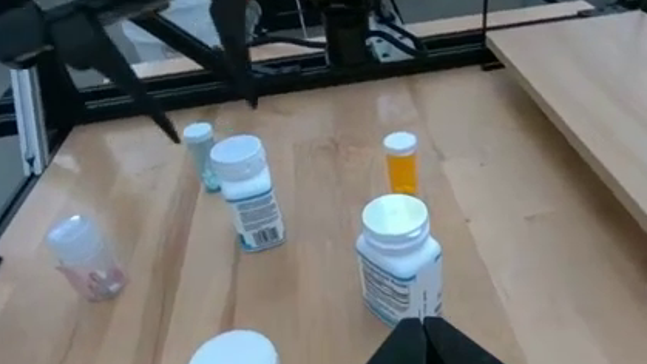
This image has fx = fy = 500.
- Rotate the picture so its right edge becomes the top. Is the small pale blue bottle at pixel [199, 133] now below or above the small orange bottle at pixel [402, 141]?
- below
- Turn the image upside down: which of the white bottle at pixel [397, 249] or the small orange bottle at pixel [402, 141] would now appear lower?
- the small orange bottle
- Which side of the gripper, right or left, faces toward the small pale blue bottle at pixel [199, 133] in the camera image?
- left
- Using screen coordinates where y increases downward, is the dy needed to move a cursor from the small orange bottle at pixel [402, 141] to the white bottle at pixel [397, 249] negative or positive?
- positive
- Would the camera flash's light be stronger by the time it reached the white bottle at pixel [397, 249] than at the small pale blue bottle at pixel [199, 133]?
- yes
